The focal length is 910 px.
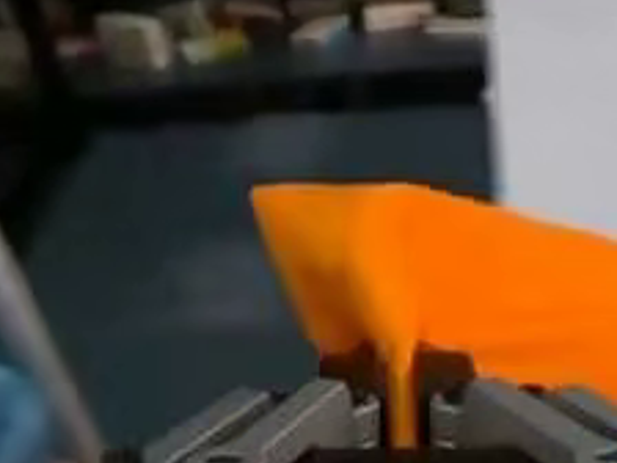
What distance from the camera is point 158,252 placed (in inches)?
65.21

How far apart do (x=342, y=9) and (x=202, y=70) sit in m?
0.321

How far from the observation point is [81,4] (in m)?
2.030

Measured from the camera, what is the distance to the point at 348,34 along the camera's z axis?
1874 millimetres

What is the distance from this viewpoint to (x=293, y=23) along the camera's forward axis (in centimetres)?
191.8

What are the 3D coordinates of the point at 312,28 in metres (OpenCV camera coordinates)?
(0.009, -0.425, 1.883)

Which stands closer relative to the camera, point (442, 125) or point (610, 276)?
point (610, 276)

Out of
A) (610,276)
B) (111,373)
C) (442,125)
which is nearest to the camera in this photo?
(610,276)

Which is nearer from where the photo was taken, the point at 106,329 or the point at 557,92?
the point at 557,92

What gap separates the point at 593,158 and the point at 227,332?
44.18 inches

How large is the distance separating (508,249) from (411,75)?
169.1 cm

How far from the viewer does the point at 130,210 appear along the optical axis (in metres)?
1.767

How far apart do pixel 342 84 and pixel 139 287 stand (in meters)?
0.659

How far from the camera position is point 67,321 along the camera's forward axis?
5.145 feet

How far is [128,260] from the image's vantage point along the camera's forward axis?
165.4 centimetres

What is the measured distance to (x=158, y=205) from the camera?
1764 mm

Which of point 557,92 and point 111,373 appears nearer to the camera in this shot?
point 557,92

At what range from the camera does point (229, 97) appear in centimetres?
201.0

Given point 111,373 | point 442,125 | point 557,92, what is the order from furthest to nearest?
point 442,125
point 111,373
point 557,92

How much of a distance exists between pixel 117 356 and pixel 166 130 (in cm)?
62.9

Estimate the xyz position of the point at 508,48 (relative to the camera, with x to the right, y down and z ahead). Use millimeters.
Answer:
(108, -99, 484)

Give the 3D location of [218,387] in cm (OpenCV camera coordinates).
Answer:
(-13.3, 23.0, 138.9)

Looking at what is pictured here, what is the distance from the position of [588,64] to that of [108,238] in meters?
1.361
